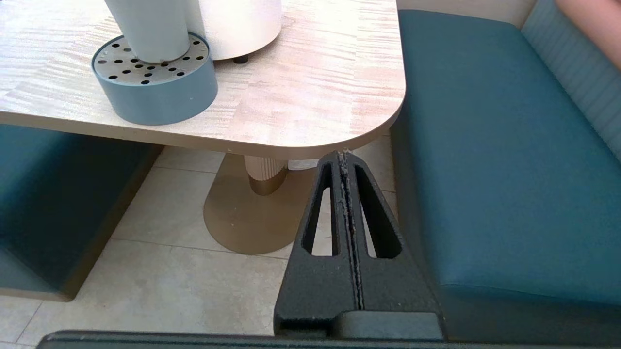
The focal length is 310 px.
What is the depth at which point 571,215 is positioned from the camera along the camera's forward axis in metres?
0.656

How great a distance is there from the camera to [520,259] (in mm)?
588

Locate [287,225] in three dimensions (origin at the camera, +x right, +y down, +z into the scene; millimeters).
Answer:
(-86, 179, 1102)

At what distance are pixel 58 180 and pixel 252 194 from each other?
0.578m

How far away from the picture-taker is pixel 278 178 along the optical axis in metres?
1.167

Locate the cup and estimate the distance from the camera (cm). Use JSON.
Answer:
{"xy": [146, 29], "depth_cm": 30.3}

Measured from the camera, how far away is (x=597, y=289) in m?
0.561

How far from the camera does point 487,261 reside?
0.583 m

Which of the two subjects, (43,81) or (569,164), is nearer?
(43,81)

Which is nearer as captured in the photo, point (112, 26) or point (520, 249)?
point (112, 26)

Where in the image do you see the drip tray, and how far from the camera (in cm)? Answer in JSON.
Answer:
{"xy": [155, 91], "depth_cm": 30.8}

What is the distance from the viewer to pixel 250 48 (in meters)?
0.409

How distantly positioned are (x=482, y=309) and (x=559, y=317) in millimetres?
148

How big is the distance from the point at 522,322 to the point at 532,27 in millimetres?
1106

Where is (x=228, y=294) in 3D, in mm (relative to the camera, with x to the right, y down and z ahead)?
(-254, 367, 949)

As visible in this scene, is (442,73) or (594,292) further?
(442,73)

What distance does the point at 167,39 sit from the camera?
1.050ft

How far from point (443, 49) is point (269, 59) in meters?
0.885

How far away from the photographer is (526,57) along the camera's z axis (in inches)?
42.35
